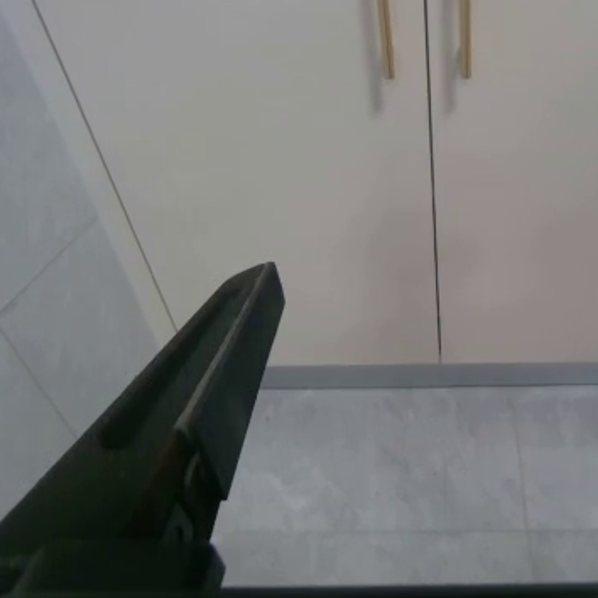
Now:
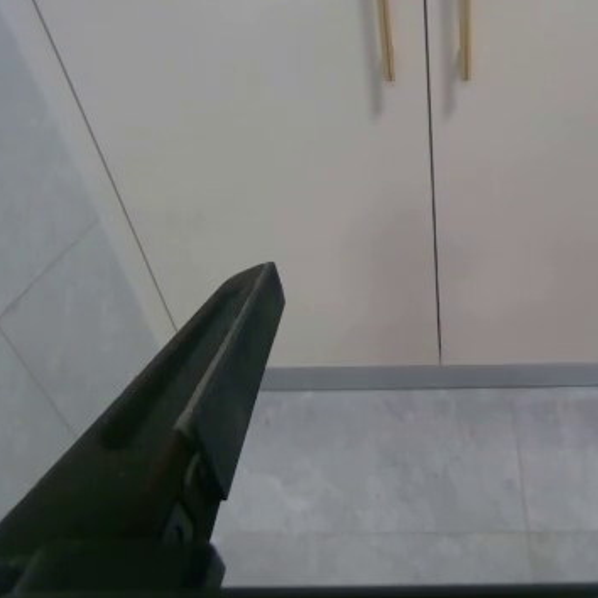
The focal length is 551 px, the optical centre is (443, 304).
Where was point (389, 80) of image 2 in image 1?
[389, 78]
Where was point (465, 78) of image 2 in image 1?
[465, 76]
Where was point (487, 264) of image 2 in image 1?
[487, 263]
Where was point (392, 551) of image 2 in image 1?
[392, 550]
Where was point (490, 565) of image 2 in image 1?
[490, 563]
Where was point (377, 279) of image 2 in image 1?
[377, 278]
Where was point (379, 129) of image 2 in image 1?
[379, 127]
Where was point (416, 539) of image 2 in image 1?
[415, 538]
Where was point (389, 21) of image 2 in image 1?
[389, 18]
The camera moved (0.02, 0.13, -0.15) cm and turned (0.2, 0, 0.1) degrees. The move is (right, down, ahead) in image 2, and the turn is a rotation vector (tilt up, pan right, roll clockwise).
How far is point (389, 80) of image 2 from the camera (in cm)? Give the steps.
Same point in image 1: (389, 78)
Lens distortion: small
With the camera's turn undone = (389, 78) rotated by (-0.2, 0, -0.1) degrees = (389, 80)
Disparity in x = 389 - 389 = 0 px, too small to triangulate
Depth ≈ 59.5 cm
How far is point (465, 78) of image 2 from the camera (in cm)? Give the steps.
Same point in image 1: (465, 76)
Lens distortion: small
With the camera's turn undone = (465, 76) rotated by (-0.2, 0, -0.1) degrees = (465, 78)
Disparity in x = 465 - 465 = 0 px, too small to triangulate
Depth ≈ 59.4 cm
